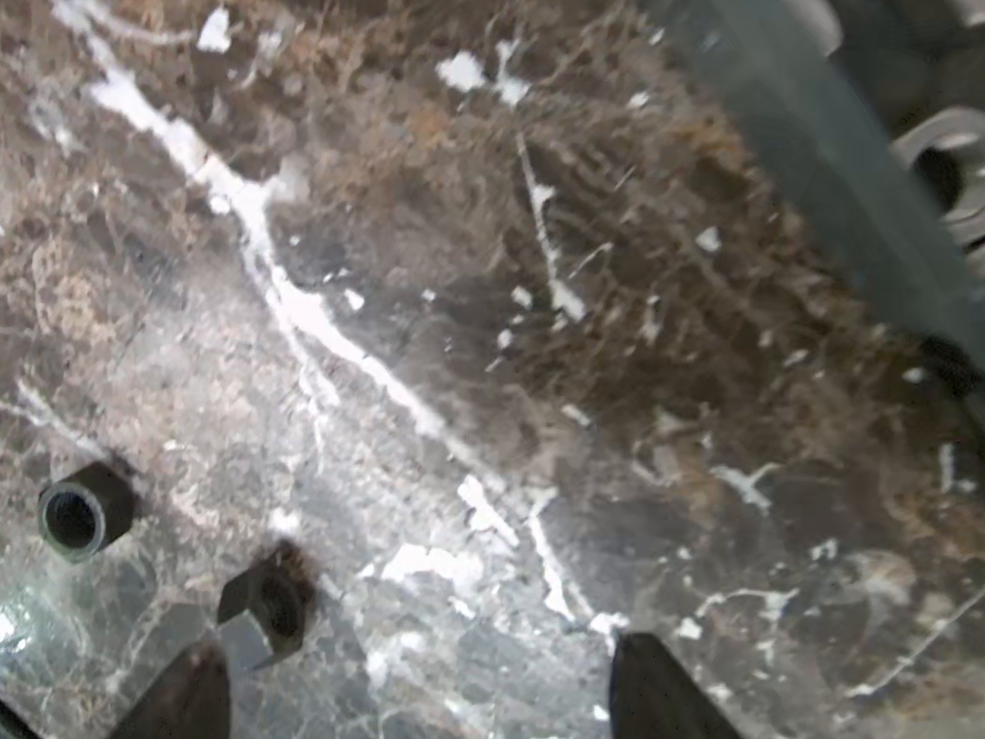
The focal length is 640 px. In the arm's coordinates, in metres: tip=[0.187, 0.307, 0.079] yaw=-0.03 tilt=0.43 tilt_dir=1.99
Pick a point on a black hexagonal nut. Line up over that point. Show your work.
Black hexagonal nut: at (267, 596)
Going straight down, the gripper lands at: (468, 498)
Offset right in the image ≈ -0.052 m
Offset up in the image ≈ -0.026 m
Image right, in the arm's axes = (cos(yaw), sin(yaw)) = (cos(-0.03), sin(-0.03)) = (1.000, -0.030)
Image up, in the arm's axes = (-sin(yaw), cos(yaw)) = (0.030, 1.000)
Move = offset right * image right + offset up * image up = -0.052 * (1.000, -0.030) + (-0.026) * (0.030, 1.000) = (-0.053, -0.024) m
Target = tip + move = (0.187, 0.307) + (-0.053, -0.024) = (0.134, 0.283) m
Length of the move = sqrt((-0.053)^2 + (-0.024)^2) = 0.058 m
Lined up already (within 0.02 m)? 0.058 >= 0.02, so no
